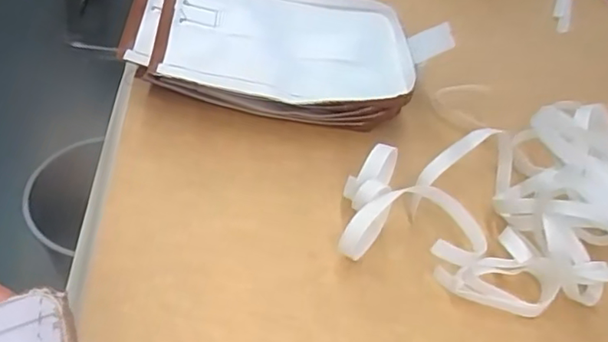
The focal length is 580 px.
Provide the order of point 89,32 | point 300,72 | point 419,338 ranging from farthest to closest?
point 89,32, point 300,72, point 419,338

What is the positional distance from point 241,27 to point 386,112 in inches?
4.64

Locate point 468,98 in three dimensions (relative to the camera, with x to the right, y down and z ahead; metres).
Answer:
(0.121, -0.054, 0.436)

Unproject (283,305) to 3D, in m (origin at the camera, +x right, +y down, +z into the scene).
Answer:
(-0.011, 0.071, 0.312)

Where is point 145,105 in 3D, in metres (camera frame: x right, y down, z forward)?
(-0.113, -0.046, 0.404)

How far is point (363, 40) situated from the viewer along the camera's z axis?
1.417 feet

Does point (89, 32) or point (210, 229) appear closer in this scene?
point (210, 229)

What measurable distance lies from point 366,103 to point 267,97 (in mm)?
66

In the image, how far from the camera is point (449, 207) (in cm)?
34.6

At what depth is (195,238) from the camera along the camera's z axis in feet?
1.09

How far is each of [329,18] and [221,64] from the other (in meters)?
0.11

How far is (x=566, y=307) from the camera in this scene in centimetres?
34.0

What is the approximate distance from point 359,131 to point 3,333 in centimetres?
27.8

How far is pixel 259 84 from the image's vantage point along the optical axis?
0.38 m

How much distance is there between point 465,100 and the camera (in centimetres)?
43.8

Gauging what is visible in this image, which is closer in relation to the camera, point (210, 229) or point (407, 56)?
point (210, 229)

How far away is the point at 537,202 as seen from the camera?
0.33 metres

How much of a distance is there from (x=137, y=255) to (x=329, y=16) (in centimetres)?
23.9

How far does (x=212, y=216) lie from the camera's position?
0.34 m

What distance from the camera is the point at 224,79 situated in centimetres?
37.2

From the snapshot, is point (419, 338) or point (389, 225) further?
point (389, 225)

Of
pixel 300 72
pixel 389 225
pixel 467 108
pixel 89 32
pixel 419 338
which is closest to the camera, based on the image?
pixel 419 338

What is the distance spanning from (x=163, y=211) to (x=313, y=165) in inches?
4.06
